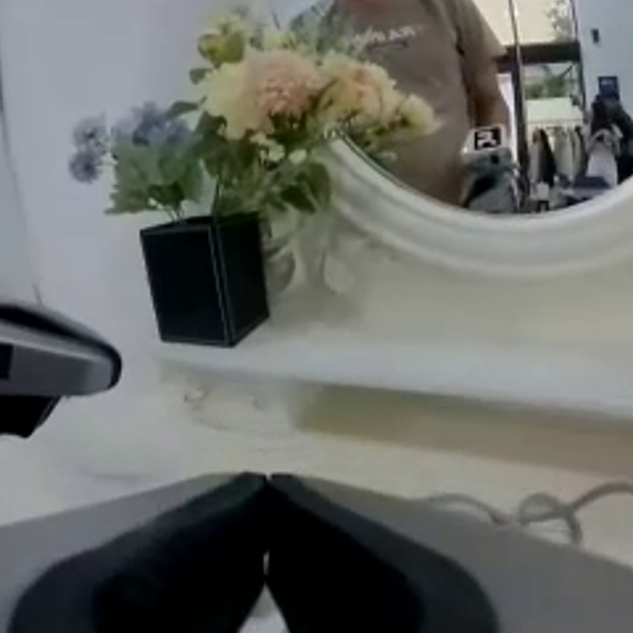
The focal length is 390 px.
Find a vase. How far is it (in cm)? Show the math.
Pixel: (204, 262)
Edge pixels: (200, 217), (211, 343)
Size in the image = sqrt((211 - 200)**2 + (343 - 217)**2) = 126 px
Real size ~ 12.0 cm
Distance from the camera = focal length * real size / size in the image = 390 * 12.0 / 126 = 37.1 cm
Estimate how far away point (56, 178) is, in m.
0.756
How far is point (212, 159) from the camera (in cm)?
34.5
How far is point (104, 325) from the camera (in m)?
0.788
